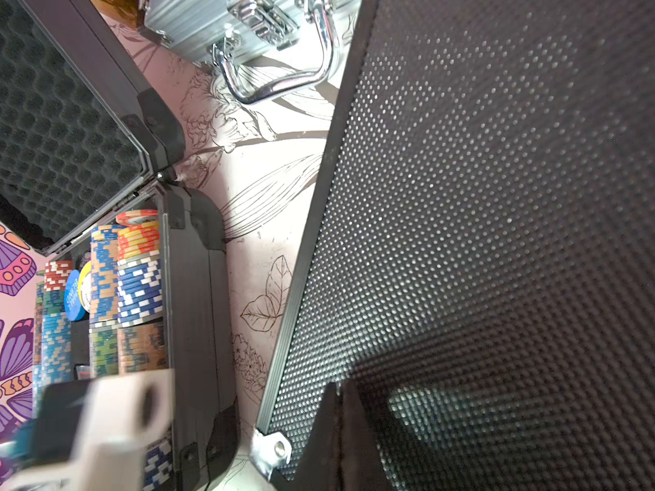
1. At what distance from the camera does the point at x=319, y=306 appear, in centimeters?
10.7 cm.
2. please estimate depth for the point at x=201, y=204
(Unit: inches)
8.9 in.
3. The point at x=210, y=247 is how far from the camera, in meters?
0.225 m.
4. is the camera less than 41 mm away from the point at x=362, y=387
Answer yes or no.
No.
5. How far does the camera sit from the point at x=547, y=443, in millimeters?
67 mm.
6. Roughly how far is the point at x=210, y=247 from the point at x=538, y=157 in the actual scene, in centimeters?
21.7 cm.
